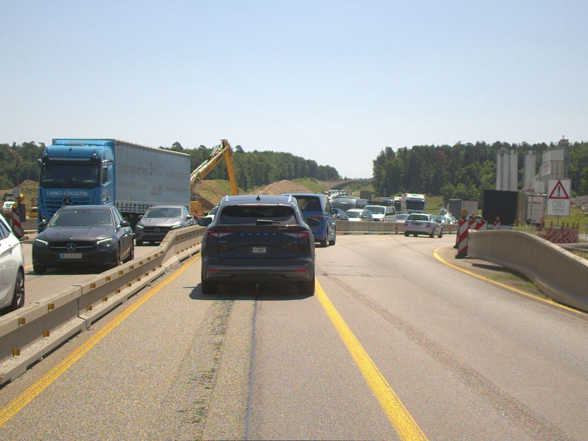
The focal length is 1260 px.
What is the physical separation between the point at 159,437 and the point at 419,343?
6046 millimetres

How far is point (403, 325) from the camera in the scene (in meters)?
15.6

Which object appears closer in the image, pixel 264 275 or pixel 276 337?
pixel 276 337

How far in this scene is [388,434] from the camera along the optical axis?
27.1 feet

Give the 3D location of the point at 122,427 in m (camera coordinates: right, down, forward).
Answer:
(-1.14, 1.37, 8.37)

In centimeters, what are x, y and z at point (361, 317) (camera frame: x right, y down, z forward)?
(89, 126, 1653)

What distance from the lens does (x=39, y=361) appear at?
11.0 metres

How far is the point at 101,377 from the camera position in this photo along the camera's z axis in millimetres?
10829

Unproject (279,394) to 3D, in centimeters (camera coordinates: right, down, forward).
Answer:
(-12, 135, 984)

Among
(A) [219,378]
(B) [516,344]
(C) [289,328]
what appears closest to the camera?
(A) [219,378]

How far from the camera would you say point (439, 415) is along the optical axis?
8991 mm

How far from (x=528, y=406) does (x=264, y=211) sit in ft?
32.1

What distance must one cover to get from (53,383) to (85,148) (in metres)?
38.2

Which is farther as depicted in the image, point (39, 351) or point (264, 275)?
point (264, 275)

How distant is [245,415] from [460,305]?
10.5 metres

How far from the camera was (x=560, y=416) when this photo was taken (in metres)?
9.07

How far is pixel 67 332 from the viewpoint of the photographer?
13.0m

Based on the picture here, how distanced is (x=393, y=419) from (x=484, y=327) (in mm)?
7173

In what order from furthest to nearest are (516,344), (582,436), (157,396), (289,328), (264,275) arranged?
1. (264,275)
2. (289,328)
3. (516,344)
4. (157,396)
5. (582,436)

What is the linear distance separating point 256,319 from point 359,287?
21.7 feet

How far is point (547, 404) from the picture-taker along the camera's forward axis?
972 cm

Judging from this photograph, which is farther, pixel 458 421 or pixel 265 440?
pixel 458 421

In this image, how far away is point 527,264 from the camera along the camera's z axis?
87.6 feet
